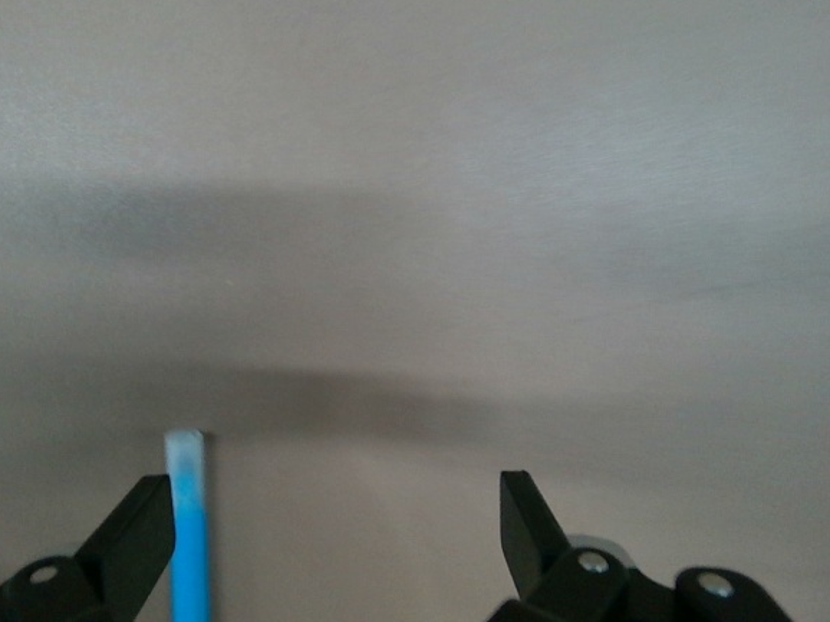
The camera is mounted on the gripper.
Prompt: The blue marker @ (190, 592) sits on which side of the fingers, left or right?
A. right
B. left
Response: B.

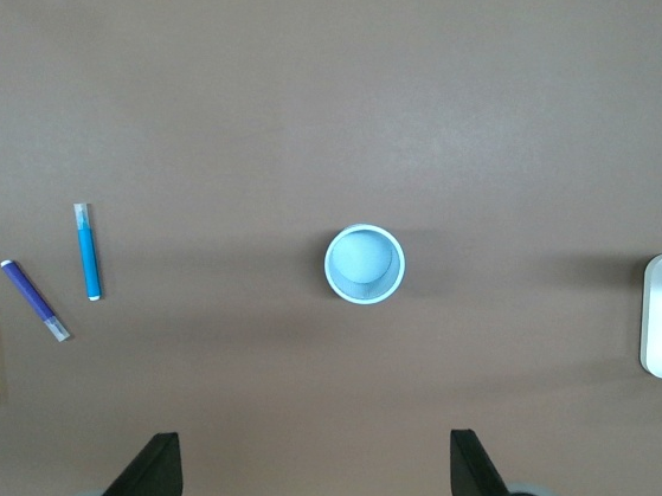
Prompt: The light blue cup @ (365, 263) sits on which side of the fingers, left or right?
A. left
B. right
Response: B.

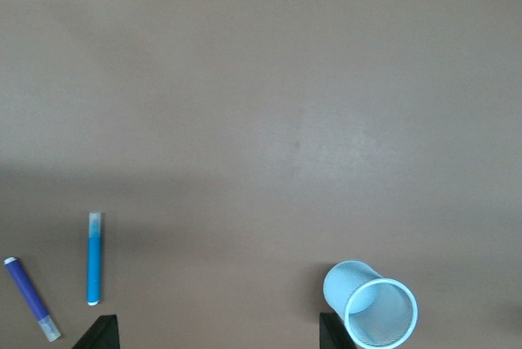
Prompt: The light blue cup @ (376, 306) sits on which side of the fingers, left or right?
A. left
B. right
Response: B.

